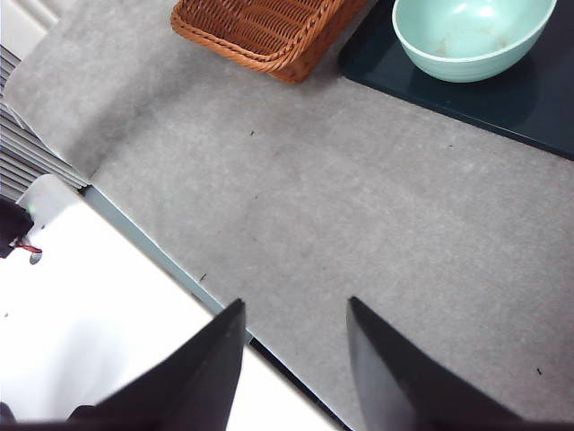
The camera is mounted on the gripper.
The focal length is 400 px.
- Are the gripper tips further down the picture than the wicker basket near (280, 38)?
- Yes
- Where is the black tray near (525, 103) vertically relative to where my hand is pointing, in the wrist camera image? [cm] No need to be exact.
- Up: 4 cm
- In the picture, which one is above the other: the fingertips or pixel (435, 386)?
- The fingertips
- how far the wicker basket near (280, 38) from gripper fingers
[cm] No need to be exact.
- 40 cm
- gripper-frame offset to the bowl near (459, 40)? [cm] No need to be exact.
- Right: 15 cm, up: 9 cm, forward: 30 cm
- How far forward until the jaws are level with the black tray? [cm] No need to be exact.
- 23 cm
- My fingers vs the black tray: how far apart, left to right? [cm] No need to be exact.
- Right: 19 cm
